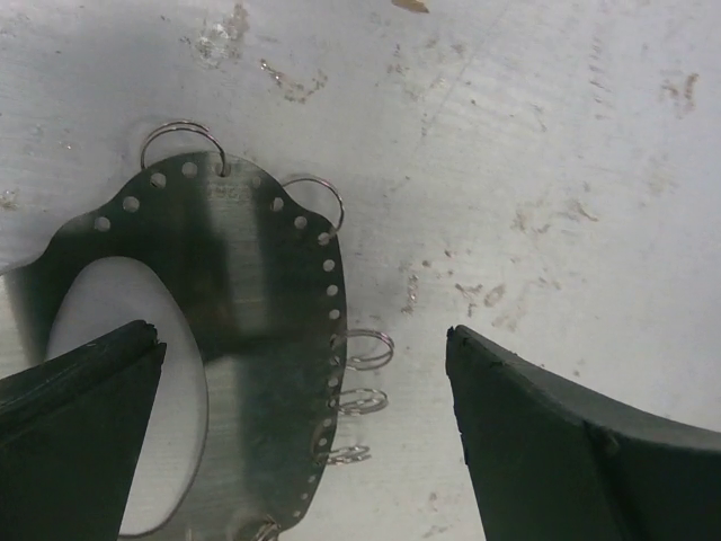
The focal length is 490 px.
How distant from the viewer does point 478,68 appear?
0.160m

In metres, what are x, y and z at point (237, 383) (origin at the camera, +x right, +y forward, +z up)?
(-0.043, 0.167, -0.040)

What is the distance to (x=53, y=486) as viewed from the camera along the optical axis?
8.5 cm

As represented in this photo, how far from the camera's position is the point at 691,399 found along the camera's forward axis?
0.295 metres

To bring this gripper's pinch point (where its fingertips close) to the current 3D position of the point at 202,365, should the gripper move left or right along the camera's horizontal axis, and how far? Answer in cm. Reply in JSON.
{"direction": "left", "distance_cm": 3.5}

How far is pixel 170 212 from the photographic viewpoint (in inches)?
5.37

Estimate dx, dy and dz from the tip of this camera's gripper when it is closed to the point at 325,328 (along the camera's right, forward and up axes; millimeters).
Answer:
(6, 25, -2)

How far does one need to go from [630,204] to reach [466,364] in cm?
12.8

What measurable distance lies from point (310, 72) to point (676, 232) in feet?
0.607

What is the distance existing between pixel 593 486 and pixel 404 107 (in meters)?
0.119

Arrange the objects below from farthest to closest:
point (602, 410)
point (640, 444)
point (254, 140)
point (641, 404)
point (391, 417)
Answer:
1. point (641, 404)
2. point (391, 417)
3. point (254, 140)
4. point (602, 410)
5. point (640, 444)

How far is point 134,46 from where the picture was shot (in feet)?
0.391

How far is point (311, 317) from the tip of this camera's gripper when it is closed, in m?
0.021

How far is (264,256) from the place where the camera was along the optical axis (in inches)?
6.03

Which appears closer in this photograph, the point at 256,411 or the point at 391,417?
the point at 256,411

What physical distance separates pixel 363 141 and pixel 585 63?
8.6 centimetres

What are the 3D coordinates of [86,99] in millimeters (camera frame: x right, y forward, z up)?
(-70, 119, 44)

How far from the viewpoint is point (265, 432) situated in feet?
0.591

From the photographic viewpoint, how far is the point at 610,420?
0.078 metres

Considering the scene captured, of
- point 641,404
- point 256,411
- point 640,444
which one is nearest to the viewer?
point 640,444

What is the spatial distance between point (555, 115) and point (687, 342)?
0.542 feet

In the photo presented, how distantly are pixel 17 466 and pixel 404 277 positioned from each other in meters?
0.132

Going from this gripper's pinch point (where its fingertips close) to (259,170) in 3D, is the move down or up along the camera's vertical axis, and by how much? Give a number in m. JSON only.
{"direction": "up", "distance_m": 0.048}

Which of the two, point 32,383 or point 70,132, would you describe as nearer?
point 32,383

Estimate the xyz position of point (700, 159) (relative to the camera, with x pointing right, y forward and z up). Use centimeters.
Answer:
(14.3, 21.8, 4.7)

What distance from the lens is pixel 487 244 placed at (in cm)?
19.0

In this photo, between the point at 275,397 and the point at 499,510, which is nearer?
the point at 499,510
